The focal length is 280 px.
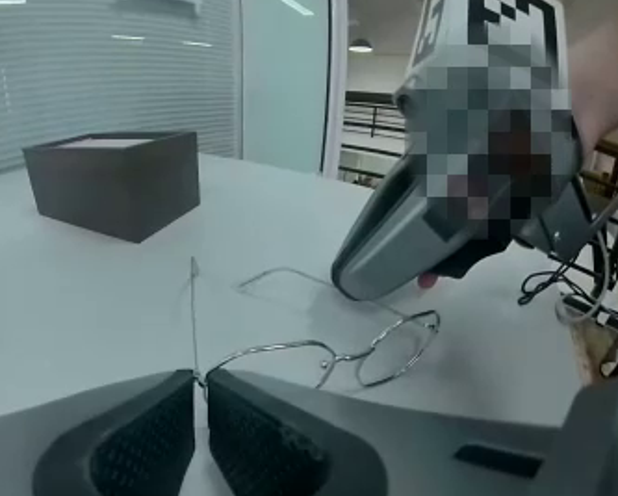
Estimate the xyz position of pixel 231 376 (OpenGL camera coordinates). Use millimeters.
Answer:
(-27, -50, -100)

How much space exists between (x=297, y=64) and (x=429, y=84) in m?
1.739

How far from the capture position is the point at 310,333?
0.186 m

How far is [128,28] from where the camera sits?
23.94 inches

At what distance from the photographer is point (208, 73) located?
3.162 ft

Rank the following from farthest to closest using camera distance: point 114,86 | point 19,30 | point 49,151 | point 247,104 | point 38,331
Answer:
point 247,104, point 114,86, point 19,30, point 49,151, point 38,331

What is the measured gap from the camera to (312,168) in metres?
2.171

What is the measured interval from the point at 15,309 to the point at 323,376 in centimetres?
22.2

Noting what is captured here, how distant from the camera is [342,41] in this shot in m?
1.813

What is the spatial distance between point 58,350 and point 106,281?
0.076 metres

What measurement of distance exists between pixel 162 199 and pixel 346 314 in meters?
0.211

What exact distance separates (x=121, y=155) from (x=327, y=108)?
209.5 centimetres

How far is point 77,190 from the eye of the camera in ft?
0.734

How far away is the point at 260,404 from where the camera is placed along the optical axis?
80 mm

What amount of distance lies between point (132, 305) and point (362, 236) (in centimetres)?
16.3

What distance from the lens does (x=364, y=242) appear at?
0.169m

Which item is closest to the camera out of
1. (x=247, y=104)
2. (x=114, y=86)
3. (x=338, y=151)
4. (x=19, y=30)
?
(x=19, y=30)

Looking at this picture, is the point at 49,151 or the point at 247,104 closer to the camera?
the point at 49,151

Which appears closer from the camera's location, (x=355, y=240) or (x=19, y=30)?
(x=355, y=240)

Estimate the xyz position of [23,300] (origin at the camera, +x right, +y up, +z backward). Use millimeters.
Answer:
(-210, -45, -137)

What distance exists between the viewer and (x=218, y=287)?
20.8cm

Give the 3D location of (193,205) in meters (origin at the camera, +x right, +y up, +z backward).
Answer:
(-0.143, 0.055, -0.332)
